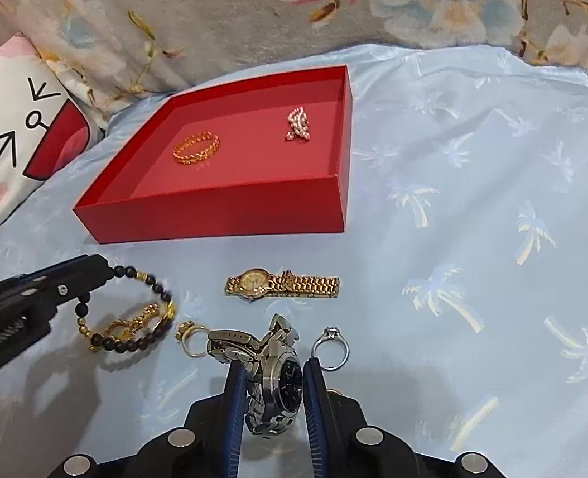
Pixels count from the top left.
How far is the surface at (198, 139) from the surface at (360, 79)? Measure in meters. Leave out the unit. 0.217
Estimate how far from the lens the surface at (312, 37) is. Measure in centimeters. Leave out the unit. 46.9
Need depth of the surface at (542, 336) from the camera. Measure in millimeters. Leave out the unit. 156
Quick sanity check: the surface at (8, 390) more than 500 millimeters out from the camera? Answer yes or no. no
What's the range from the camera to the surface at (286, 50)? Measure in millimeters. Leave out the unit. 496
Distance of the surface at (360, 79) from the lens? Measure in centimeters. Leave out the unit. 40.2
